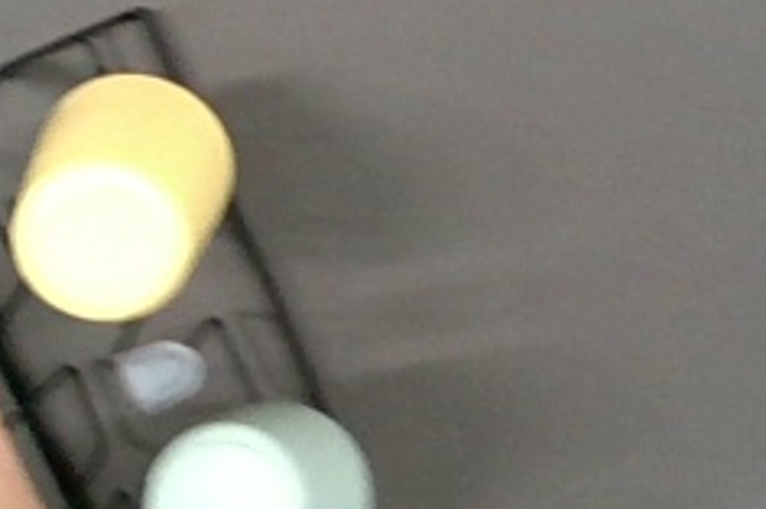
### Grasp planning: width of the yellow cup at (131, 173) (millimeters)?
Around 66 millimeters.

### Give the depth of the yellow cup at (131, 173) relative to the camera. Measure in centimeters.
Around 41.2 centimeters.

